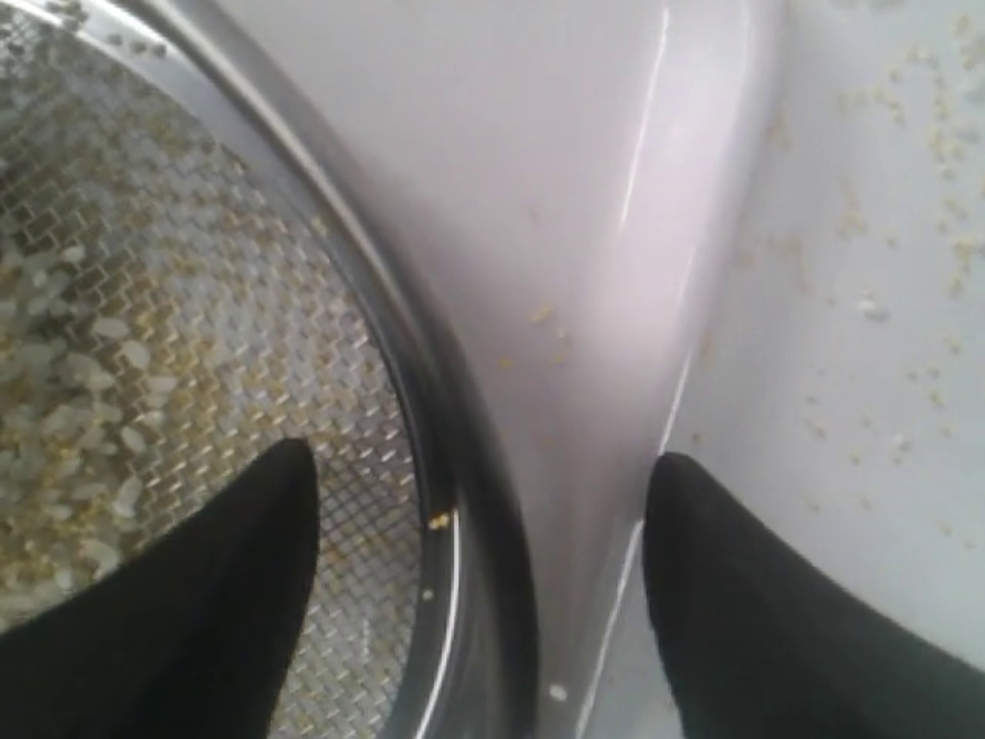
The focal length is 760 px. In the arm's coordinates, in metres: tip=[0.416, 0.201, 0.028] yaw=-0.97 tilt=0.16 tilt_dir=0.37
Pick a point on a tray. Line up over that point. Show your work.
Tray: at (616, 231)
Spot straight below the gripper: (484, 514)
Error right in the image: about 0.022 m
Error up in the image: about 0.048 m
Image right, in the arm's axes = (cos(yaw), sin(yaw)) = (cos(-0.97), sin(-0.97)) = (0.565, -0.825)
Image up, in the arm's axes = (-sin(yaw), cos(yaw)) = (0.825, 0.565)
Move = error right * image right + error up * image up = 0.022 * (0.565, -0.825) + 0.048 * (0.825, 0.565) = (0.052, 0.009) m
Target = tip + move = (0.416, 0.201) + (0.052, 0.009) = (0.468, 0.210) m
Distance to move = sqrt(0.052^2 + 0.009^2) = 0.053 m
Lined up to begin with (within 0.02 m)? 0.053 >= 0.02, so no
